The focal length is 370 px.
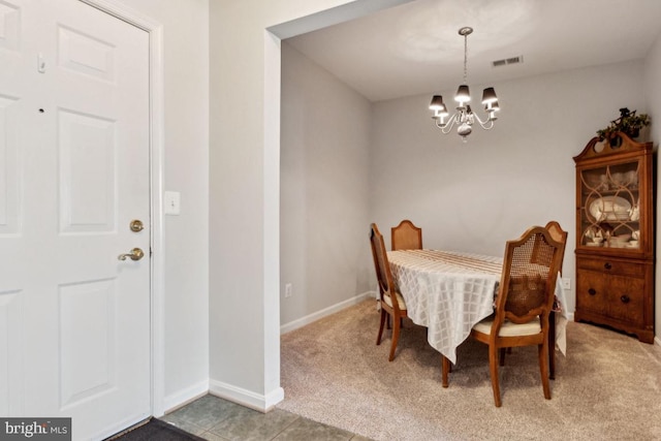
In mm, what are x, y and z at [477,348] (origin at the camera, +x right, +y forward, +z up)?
(1161, 2912, -1011)

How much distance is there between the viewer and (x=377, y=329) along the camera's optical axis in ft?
11.2

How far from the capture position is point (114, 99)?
1.73 meters

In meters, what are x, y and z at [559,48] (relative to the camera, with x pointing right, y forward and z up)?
(2.05, 3.30, 1.54)

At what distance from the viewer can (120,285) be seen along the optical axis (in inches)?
69.4

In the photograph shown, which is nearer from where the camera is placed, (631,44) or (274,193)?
(274,193)

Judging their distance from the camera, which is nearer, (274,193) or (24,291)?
(24,291)

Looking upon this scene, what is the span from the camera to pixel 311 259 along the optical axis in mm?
3688

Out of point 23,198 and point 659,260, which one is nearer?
point 23,198

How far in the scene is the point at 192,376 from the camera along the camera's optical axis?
6.88ft

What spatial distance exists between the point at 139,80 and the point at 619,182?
390 cm

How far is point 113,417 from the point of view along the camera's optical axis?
68.2 inches

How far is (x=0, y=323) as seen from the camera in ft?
4.58

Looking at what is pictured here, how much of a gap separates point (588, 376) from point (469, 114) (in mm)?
2050

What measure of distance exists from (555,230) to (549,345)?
92cm

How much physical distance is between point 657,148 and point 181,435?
13.4 ft

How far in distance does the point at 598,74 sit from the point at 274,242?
3735 mm

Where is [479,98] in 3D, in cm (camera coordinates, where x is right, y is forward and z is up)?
(170, 420, 139)

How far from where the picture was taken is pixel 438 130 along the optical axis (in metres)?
4.46

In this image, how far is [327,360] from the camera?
269 cm

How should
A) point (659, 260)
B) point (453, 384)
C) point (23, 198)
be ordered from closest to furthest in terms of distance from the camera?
point (23, 198)
point (453, 384)
point (659, 260)

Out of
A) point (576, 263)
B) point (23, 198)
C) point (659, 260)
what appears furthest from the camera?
point (576, 263)

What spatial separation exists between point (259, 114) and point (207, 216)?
2.20 ft
